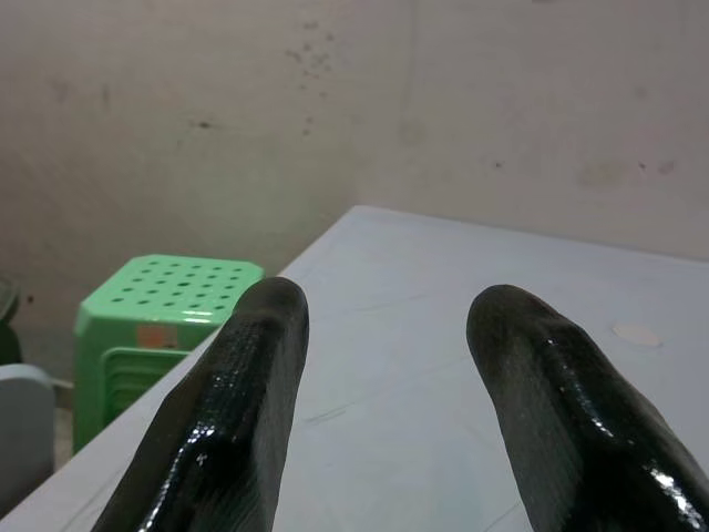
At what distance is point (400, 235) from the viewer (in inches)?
30.96

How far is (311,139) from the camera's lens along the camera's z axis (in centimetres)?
92.2

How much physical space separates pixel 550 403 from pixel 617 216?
95.8 cm

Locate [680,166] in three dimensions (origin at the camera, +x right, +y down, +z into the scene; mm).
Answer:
(618, -183, 852)

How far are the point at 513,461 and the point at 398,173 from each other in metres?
0.86

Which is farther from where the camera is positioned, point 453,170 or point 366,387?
point 453,170

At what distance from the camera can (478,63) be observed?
2.773 ft

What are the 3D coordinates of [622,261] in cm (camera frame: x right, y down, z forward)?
(50.3, -0.3, 84.7)

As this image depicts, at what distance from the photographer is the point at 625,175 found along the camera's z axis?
2.839ft

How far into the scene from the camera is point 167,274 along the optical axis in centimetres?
85.4

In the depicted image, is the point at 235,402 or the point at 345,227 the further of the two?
the point at 345,227

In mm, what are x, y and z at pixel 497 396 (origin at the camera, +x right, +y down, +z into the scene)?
(28, 27, 90)

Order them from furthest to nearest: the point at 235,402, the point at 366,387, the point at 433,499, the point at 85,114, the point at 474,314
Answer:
the point at 85,114 > the point at 366,387 > the point at 433,499 > the point at 474,314 > the point at 235,402

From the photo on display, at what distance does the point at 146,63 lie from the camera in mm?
928

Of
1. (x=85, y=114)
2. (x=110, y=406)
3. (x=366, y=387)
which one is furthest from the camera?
(x=85, y=114)

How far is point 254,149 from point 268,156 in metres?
0.04

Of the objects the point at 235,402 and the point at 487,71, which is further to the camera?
the point at 487,71

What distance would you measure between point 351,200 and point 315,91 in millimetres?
228

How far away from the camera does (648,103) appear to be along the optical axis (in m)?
0.84

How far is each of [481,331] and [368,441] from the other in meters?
0.22

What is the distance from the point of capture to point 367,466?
0.888 ft

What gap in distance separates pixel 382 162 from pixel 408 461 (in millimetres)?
717

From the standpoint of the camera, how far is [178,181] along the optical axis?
1.01 m
